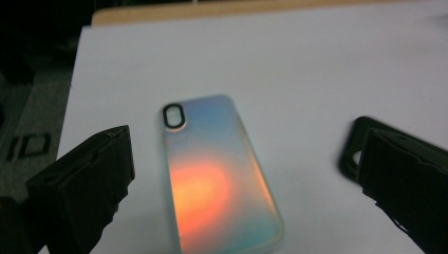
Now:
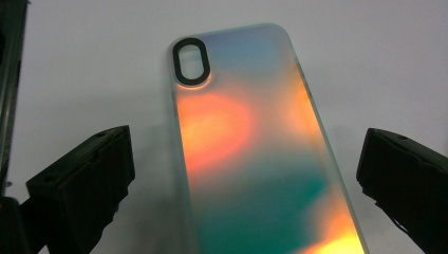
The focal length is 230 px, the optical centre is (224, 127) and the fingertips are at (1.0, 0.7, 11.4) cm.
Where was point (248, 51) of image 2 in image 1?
[209, 109]
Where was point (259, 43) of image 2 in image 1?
[216, 105]
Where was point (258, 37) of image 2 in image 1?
[215, 102]
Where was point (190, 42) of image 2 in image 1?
[173, 105]
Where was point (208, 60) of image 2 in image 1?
[184, 115]
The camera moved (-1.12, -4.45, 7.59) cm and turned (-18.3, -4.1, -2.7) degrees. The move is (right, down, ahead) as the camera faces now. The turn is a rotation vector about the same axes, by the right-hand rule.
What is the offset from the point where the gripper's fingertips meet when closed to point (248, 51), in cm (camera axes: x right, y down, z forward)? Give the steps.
Match in image 1: (209, 109)
Lens distortion: small, but the point shifts too little to triangulate reliably
Depth by eye ≈ 14.7 cm
Right of the camera = (x - centre x) × depth / focal length = (248 - 224) × 14.7 / 230 = 1.5 cm
Down from the camera = (y - centre y) × depth / focal length = (51 - 127) × 14.7 / 230 = -4.9 cm
From the fingertips = (right, down, depth) - fingertips = (1.5, -4.9, 14.7) - (1.0, 0.7, 11.4) = (0.5, -5.6, 3.3) cm
Would the fingertips close on that exact spot? no
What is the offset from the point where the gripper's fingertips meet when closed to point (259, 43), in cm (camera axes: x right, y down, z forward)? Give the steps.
Match in image 1: (216, 105)
Lens distortion: small
Corrected for the turn = (216, 105) rotated by (18.3, 4.1, 2.7) degrees = (236, 26)
Shift in x = 236 - 259 = -23 px
Pixels from centre = 236 - 224 = 12 px
Depth = (focal length × move right - pixels from centre × move ahead) / shift = (230 × (-1.12) - 12 × 7.59) / (-23) = (-257.6 - 91.08) / (-23) = -348.68 / (-23) = 15.2 cm
Right of the camera = (x - centre x) × depth / focal length = (259 - 224) × 15.2 / 230 = 2.3 cm
Down from the camera = (y - centre y) × depth / focal length = (43 - 127) × 15.2 / 230 = -5.6 cm
From the fingertips = (right, down, depth) - fingertips = (2.3, -5.6, 15.2) - (1.0, 0.7, 11.4) = (1.3, -6.3, 3.8) cm
Would the fingertips close on that exact spot? no
